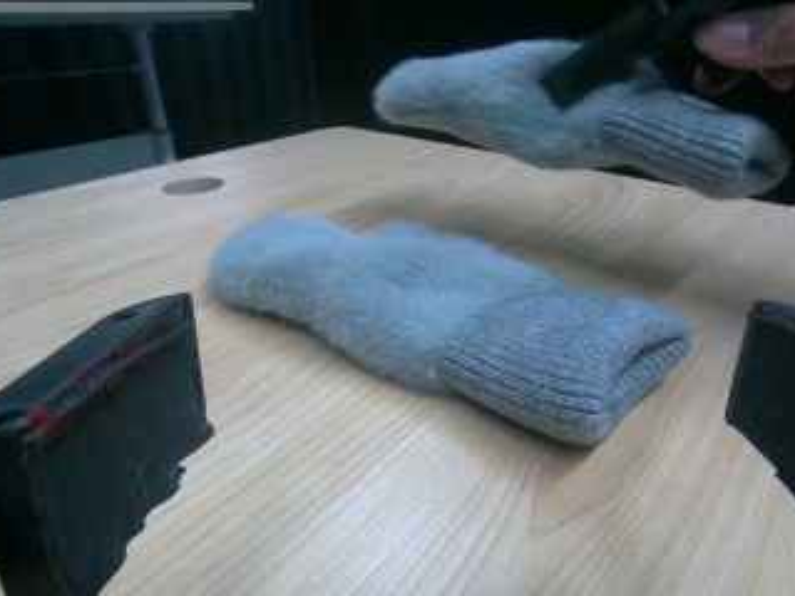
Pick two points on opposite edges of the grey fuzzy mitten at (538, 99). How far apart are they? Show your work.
Actual span ~ 20.8 cm
Opposite edges: (403, 62), (786, 167)
Apparent span = sqrt((786 - 403)**2 + (167 - 62)**2) = 397 px
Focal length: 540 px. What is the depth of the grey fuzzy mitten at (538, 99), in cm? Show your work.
Depth = focal length * actual span / apparent span = 540 * 20.8 / 397 = 28.3 cm
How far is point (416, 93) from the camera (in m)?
0.307
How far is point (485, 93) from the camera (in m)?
0.287
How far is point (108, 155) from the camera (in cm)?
114.5
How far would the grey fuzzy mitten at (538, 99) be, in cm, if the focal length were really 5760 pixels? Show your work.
Depth = focal length * actual span / apparent span = 5760 * 20.8 / 397 = 301.8 cm
